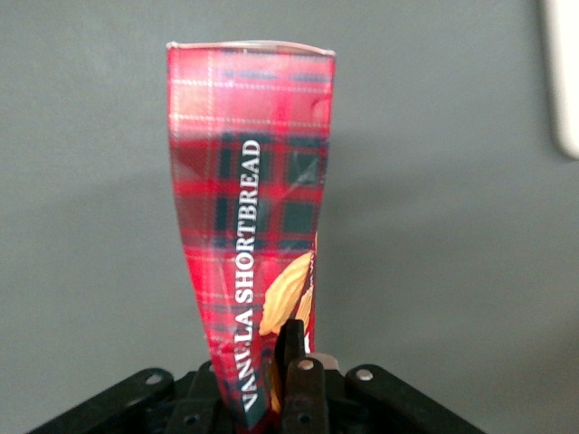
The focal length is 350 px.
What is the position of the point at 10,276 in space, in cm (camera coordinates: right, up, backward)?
(-24.7, -4.8, -30.6)

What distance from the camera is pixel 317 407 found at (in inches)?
3.46

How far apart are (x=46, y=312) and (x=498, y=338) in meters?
0.461

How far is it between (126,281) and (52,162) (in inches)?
4.65

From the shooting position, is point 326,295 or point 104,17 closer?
point 104,17

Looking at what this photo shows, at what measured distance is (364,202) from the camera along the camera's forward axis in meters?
0.328

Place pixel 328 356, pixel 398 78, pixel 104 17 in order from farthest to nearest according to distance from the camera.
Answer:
pixel 328 356 → pixel 398 78 → pixel 104 17

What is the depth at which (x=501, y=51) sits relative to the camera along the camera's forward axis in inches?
12.17

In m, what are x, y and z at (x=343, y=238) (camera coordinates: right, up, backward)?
(0.049, -0.016, -0.334)

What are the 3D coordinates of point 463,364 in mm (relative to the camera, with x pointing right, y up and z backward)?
(192, -160, -390)

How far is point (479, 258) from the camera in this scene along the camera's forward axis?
0.358m

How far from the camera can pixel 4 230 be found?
0.296 metres

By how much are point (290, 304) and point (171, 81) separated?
0.197ft

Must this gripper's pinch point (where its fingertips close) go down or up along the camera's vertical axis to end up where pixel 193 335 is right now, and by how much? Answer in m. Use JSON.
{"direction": "down", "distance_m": 0.059}

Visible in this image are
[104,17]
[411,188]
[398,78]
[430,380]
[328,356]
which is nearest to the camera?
[104,17]

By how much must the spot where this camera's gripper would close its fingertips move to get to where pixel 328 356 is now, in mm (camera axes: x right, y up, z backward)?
(50, -88, -201)

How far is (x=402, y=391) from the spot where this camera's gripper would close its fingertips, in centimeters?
7.7

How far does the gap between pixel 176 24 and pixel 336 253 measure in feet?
0.776

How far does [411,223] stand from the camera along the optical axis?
33.9 centimetres

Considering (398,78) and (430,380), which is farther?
(430,380)

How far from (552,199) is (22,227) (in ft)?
1.630

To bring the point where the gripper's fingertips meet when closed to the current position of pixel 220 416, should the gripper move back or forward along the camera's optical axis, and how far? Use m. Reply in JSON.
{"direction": "back", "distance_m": 0.072}

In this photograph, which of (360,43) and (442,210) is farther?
(442,210)

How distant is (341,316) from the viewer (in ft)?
1.167

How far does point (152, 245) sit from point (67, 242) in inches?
2.83

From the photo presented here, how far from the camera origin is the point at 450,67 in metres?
0.307

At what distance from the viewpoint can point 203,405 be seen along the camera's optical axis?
0.295 ft
